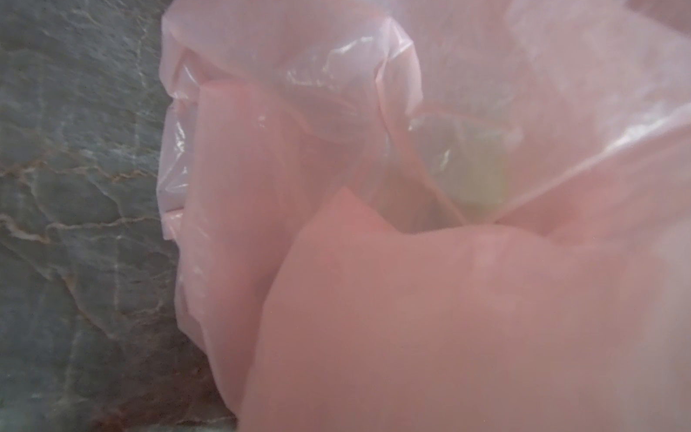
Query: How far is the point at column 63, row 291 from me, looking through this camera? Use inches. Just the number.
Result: 3.6
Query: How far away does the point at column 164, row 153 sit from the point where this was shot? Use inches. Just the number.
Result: 4.2
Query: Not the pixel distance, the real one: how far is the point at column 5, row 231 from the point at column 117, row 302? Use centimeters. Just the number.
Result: 3.6
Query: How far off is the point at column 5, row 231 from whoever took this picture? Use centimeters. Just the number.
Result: 8.6
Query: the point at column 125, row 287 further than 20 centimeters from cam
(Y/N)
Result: N
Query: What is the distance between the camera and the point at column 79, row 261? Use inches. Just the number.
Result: 3.7
